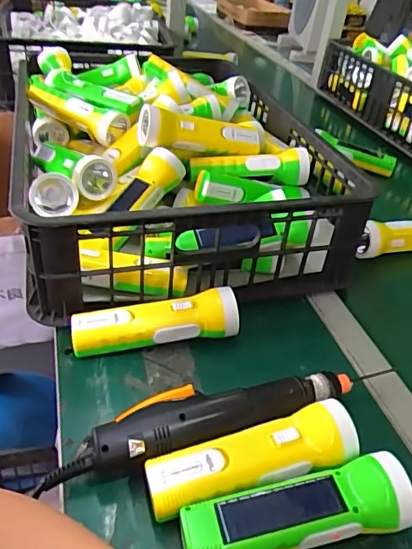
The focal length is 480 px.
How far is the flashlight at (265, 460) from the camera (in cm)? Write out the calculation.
Edge pixels: (149, 492), (354, 425)
Real size across the line of sight ≈ 17.4 cm
Apparent size = √((354 − 149)² + (492 − 425)²) = 216 px
Depth = focal length × real size ÷ apparent size = 480 × 17.4 ÷ 216 = 38.7 cm
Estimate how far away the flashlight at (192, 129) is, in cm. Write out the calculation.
Edge pixels: (136, 124), (260, 150)
Real size across the line of sight ≈ 17.5 cm
Apparent size = √((260 − 136)² + (150 − 124)²) = 127 px
Depth = focal length × real size ÷ apparent size = 480 × 17.5 ÷ 127 = 66.1 cm
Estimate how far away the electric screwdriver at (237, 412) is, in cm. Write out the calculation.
Edge pixels: (91, 455), (350, 377)
Real size across the line of sight ≈ 24.1 cm
Apparent size = √((350 − 91)² + (455 − 377)²) = 270 px
Depth = focal length × real size ÷ apparent size = 480 × 24.1 ÷ 270 = 42.8 cm
